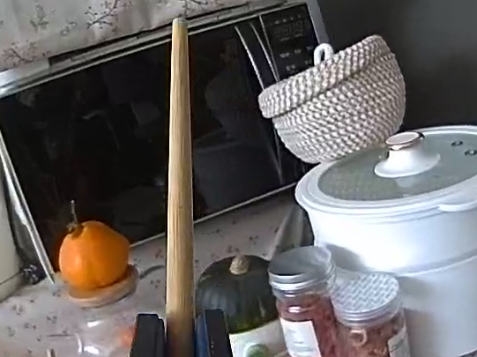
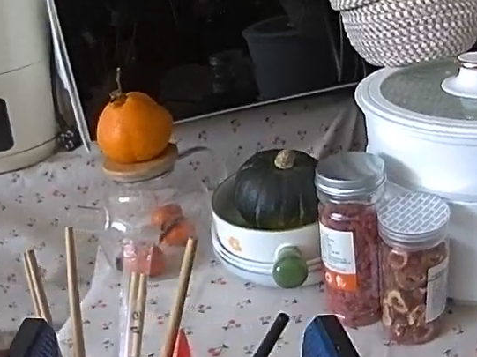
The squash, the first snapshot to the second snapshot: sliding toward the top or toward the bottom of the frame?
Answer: toward the top
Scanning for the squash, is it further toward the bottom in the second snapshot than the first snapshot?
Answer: no
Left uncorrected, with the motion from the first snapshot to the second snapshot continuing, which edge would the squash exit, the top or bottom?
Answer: top
